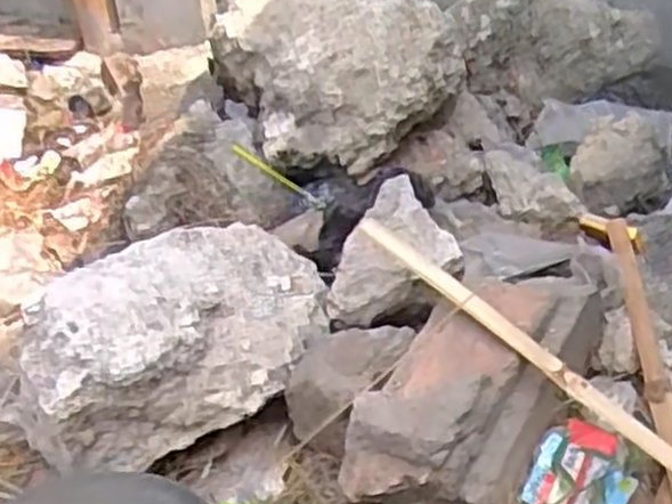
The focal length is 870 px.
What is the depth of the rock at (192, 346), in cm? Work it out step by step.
Edges: (20, 424), (320, 276)
Actual span: about 36.8 cm
Apparent span = sqrt((320 - 20)^2 + (424 - 276)^2) = 335 px
Distance from the camera = focal length * actual span / apparent span = 870 * 36.8 / 335 = 95.6 cm
